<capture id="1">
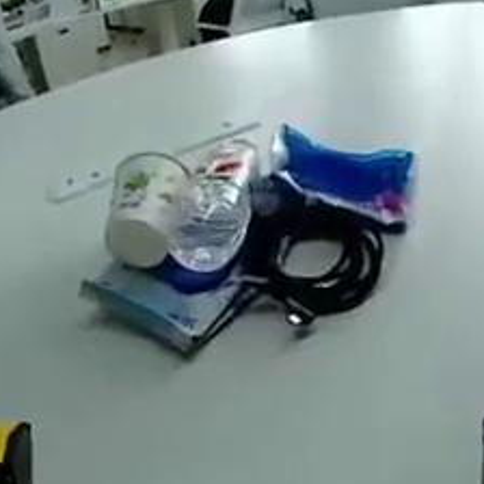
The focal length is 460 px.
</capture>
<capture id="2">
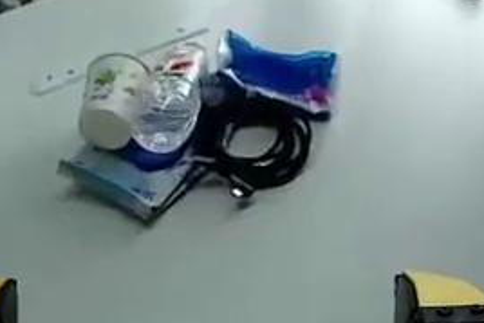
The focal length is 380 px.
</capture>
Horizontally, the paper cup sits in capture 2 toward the left.
